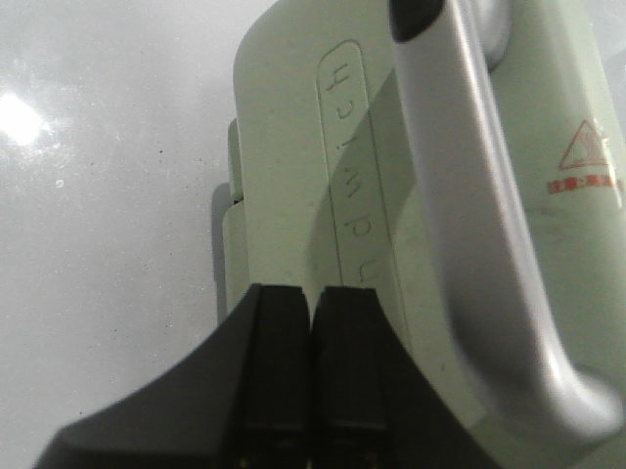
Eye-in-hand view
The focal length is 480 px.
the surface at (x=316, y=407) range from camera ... 0.08 meters
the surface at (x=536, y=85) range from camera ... 0.14 meters
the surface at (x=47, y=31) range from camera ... 0.32 meters
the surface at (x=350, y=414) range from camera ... 0.07 meters
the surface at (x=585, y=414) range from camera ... 0.09 meters
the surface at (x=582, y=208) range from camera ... 0.12 meters
